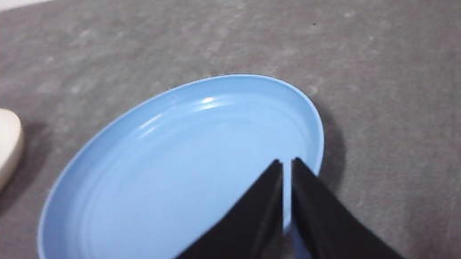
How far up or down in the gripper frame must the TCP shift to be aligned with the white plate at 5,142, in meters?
0.125 m down
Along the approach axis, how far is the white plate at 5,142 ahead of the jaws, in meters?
around 0.230 m
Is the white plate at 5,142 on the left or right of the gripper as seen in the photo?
left
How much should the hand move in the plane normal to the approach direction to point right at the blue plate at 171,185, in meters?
0.084 m left, 0.111 m down
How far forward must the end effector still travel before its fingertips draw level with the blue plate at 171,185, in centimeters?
around 14.4 cm
